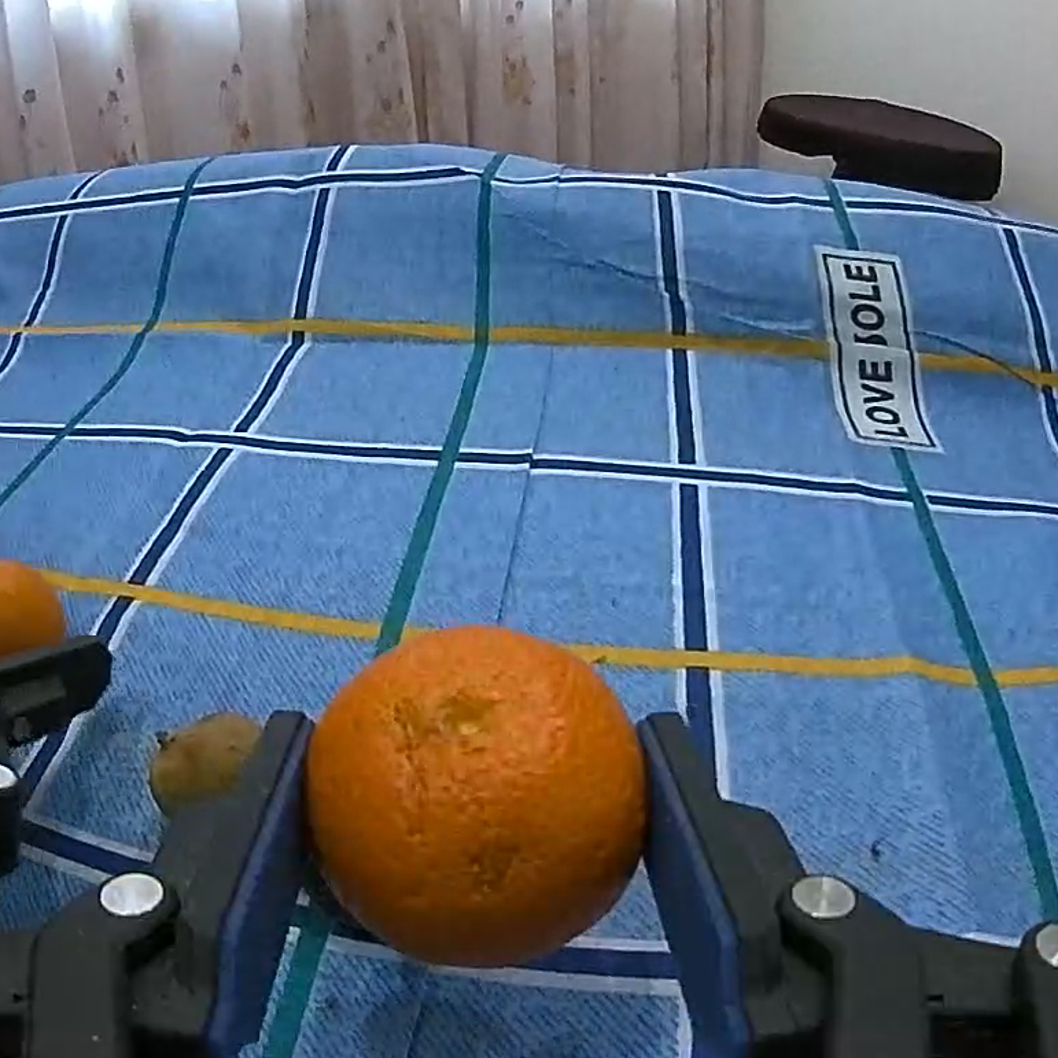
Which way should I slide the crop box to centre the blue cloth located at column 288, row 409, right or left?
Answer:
Left
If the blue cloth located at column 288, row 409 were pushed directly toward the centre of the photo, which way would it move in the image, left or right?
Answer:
Right
